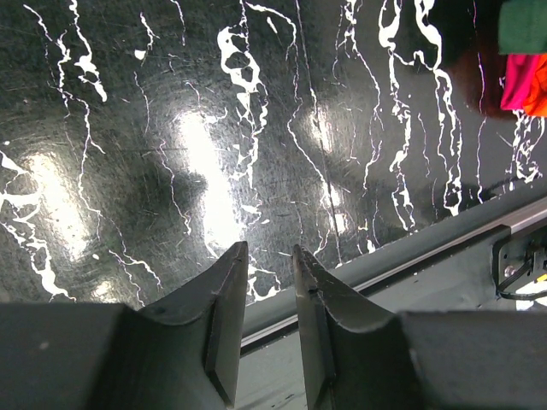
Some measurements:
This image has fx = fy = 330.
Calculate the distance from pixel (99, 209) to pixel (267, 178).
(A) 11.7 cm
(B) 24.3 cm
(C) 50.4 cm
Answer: A
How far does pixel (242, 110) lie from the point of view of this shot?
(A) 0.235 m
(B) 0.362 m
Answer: A
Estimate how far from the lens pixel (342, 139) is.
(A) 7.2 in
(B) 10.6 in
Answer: B
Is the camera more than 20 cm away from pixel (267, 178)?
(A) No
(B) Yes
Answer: B
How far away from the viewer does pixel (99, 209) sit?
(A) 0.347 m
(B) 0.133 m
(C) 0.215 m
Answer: C
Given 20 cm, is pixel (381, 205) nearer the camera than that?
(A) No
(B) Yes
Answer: A
